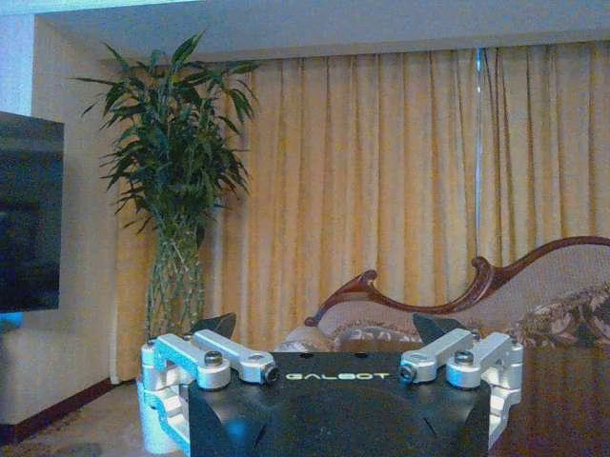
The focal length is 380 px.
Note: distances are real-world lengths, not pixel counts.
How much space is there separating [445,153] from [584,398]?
7.101ft

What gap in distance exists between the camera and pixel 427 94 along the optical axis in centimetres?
251.1

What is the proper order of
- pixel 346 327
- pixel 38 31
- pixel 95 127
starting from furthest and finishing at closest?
1. pixel 95 127
2. pixel 38 31
3. pixel 346 327

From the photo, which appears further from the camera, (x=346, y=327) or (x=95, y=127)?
(x=95, y=127)

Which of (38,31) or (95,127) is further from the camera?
(95,127)

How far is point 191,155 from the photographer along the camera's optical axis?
75.78 inches

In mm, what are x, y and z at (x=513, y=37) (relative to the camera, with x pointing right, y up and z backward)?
(1271, 1209, -2297)

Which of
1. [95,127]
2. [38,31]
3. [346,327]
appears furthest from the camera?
[95,127]

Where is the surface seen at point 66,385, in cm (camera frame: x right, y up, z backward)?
(-147.0, -92.8, -227.0)

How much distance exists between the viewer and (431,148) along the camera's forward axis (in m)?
2.490

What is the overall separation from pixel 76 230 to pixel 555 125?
3142 millimetres

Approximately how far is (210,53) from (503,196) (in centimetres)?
215.5

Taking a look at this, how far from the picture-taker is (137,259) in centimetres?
270.9

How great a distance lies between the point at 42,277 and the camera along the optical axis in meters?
1.823

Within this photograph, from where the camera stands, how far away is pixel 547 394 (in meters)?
0.522

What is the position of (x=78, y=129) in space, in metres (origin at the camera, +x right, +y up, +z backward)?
(-1.445, 0.661, -2.355)

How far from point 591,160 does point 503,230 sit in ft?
2.345

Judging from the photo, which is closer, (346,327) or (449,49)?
(346,327)

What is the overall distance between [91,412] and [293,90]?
2.461 metres

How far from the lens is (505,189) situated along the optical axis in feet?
7.957

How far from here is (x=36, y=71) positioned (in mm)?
2051

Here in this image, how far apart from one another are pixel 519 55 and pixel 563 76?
12.17 inches

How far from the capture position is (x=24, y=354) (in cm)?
199.6
